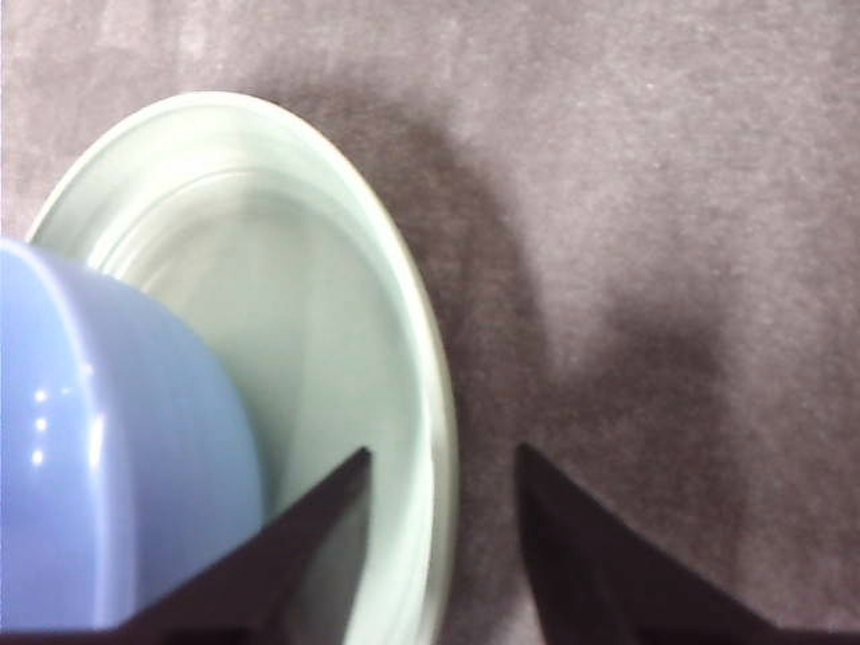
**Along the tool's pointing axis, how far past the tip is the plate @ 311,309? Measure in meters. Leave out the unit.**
0.045

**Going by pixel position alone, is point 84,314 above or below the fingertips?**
above

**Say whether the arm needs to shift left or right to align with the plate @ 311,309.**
left

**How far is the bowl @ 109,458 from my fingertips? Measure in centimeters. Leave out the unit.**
6.0

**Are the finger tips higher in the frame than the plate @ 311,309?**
no

